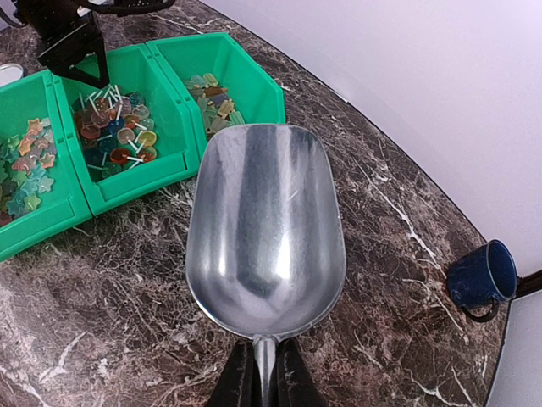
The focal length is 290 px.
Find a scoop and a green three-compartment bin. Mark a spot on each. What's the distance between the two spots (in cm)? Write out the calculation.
Scoop: pixel (266, 259), depth ≈ 12.1 cm
Green three-compartment bin: pixel (153, 68), depth ≈ 28.7 cm
Gap in the image plane ≈ 21.5 cm
Depth gap = 28.7 − 12.1 = 16.6 cm
Total distance = √(gap in the image plane² + depth gap²) = √(21.5² + 16.6²) = 27.2 cm
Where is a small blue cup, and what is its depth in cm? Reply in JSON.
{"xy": [483, 279], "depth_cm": 29.9}
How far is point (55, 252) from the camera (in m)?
0.237
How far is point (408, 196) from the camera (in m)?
0.427
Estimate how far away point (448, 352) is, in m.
0.312
